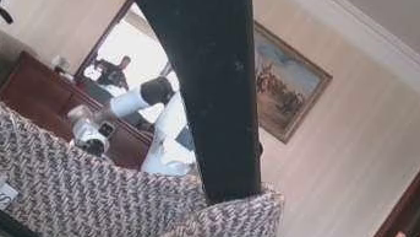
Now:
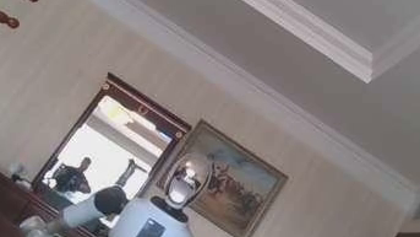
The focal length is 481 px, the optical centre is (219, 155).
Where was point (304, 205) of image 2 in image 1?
[347, 107]
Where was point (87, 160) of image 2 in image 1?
[126, 58]
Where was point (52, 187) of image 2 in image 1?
[94, 80]
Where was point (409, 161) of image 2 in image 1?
out of view
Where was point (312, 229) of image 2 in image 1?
[354, 131]
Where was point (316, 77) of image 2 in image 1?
out of view
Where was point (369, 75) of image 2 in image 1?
out of view
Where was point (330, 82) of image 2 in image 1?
out of view
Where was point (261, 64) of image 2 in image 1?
out of view
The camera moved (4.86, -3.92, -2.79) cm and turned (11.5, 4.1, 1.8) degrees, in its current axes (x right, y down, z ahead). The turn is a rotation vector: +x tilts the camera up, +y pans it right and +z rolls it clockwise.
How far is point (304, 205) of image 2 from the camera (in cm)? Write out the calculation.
Same point in image 1: (347, 107)
Lens distortion: small
Without the rotation = (347, 107) rotated by (-11.5, -4.1, -1.8) degrees = (311, 200)
Parallax in x = 311 - 304 = 7 px, too small to triangulate
Depth: about 372.2 cm
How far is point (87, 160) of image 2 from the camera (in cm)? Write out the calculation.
Same point in image 1: (126, 58)
Lens distortion: small
Without the rotation = (126, 58) rotated by (-11.5, -4.1, -1.8) degrees = (90, 159)
Parallax in x = 90 - 87 = 3 px, too small to triangulate
Depth: about 352.4 cm
